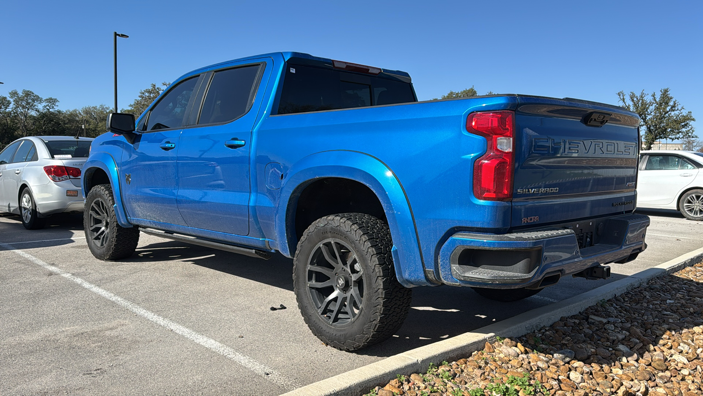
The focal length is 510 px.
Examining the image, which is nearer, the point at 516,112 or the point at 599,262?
the point at 516,112

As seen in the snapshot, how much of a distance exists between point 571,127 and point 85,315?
12.8 ft

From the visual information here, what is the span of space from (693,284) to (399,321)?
4009 mm

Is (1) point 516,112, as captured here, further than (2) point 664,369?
No

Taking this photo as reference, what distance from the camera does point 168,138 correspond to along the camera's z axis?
4988 millimetres

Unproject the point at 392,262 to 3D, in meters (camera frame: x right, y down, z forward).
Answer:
(0.25, 0.40, 3.20)

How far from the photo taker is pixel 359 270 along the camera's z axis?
334 cm

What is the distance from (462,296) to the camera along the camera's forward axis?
16.2 ft

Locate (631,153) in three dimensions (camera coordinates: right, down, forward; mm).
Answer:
(2098, -334, 3848)

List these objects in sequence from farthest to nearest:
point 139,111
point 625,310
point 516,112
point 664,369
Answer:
point 139,111
point 625,310
point 664,369
point 516,112

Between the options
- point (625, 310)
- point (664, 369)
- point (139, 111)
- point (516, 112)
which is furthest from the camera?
point (139, 111)

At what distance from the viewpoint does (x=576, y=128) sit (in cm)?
323

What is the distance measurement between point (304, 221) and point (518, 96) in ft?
6.35

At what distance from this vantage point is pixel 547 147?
3.00 metres

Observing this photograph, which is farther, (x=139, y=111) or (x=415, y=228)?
(x=139, y=111)

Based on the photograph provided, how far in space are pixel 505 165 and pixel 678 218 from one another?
1188cm

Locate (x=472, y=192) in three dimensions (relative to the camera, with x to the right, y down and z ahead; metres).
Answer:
(0.66, -0.03, 2.79)

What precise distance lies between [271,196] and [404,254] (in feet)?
4.23

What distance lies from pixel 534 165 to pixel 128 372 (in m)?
2.69

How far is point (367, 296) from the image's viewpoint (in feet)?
10.5

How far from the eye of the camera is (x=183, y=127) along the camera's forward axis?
4.88m

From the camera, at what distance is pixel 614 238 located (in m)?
3.53

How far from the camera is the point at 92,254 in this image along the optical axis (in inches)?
258
